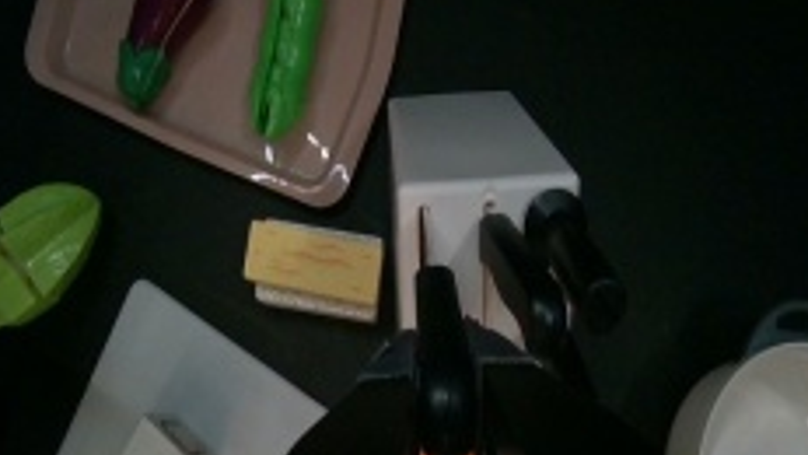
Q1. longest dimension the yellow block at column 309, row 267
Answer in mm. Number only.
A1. 76

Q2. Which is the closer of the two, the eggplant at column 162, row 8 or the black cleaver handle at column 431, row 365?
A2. black cleaver handle

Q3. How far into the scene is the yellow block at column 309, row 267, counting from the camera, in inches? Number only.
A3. 12.3

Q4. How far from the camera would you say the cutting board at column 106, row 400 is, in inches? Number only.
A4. 13.2

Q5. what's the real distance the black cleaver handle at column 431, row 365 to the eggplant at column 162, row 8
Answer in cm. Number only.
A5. 29.2

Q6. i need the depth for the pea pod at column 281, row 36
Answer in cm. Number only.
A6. 32.8

